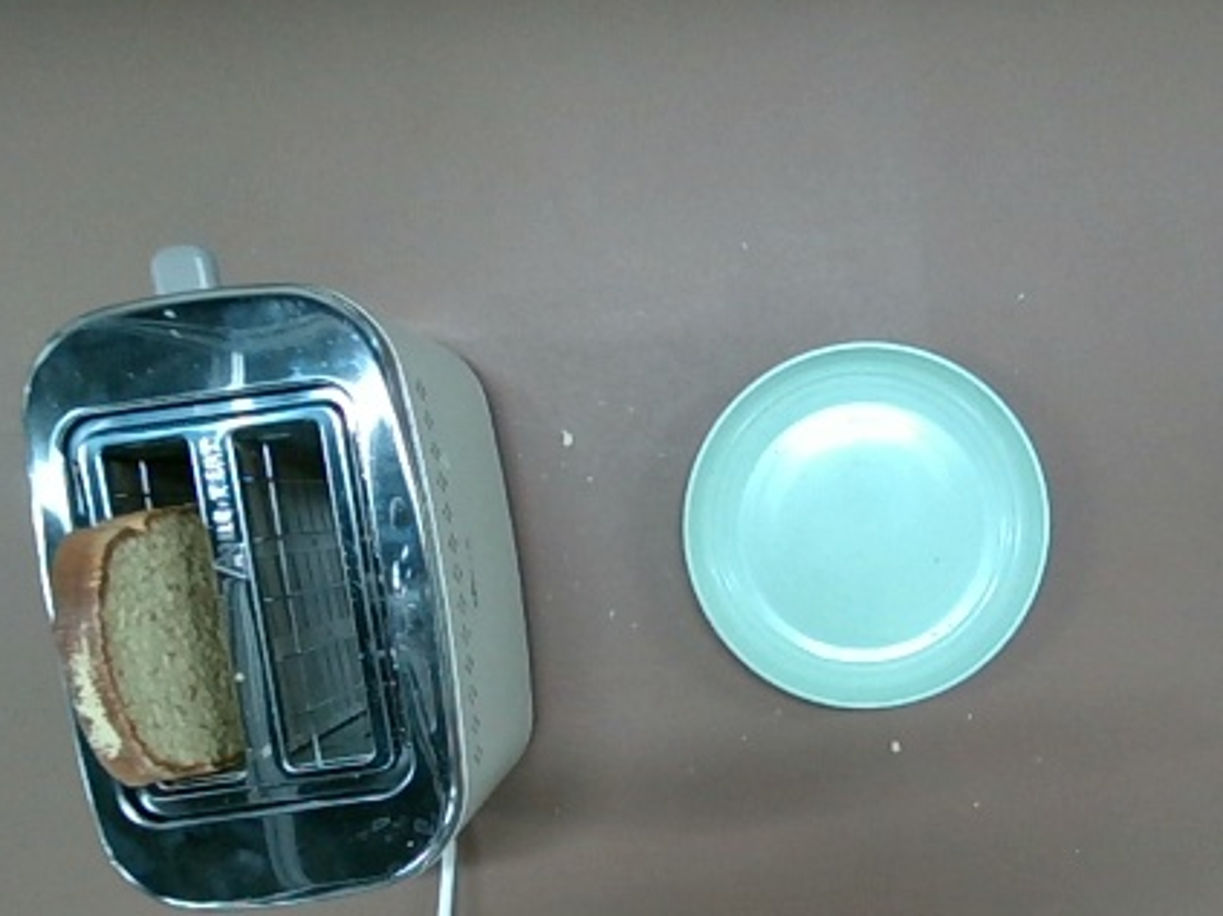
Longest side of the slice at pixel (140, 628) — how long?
about 9.9 centimeters

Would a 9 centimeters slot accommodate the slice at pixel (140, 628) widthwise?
yes

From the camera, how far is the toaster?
about 43.6 centimeters

